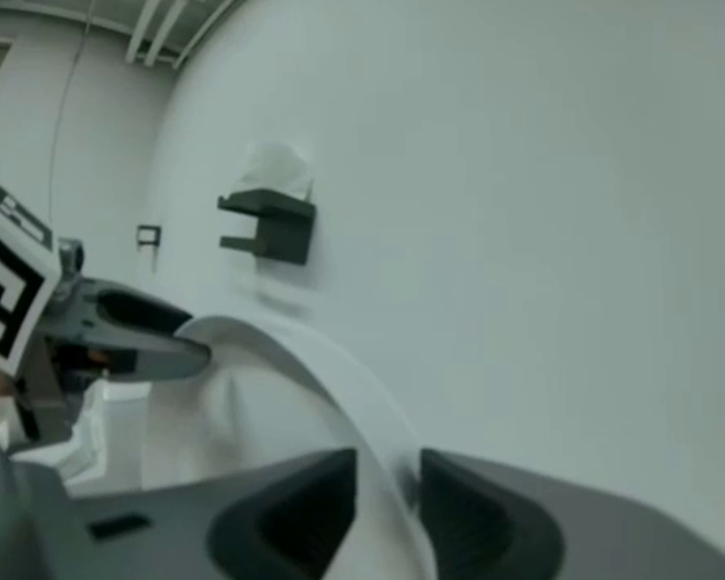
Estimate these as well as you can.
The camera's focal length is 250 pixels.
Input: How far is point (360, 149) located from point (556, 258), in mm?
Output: 293
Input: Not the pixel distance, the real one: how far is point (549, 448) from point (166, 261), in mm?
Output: 1340
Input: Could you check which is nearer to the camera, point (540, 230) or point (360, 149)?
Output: point (540, 230)
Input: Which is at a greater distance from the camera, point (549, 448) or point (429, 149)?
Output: point (429, 149)
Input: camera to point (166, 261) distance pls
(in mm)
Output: 949
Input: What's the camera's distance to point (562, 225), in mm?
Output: 195
